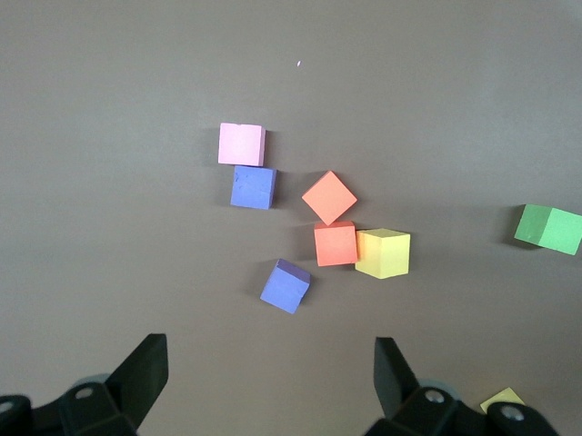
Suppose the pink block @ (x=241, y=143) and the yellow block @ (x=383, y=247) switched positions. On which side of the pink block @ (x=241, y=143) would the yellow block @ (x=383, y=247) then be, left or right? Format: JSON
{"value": "left"}
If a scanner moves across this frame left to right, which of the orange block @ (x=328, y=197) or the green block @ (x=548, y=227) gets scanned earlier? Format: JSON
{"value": "the orange block"}
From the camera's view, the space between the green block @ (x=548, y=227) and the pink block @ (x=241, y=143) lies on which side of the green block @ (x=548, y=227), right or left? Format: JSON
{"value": "left"}
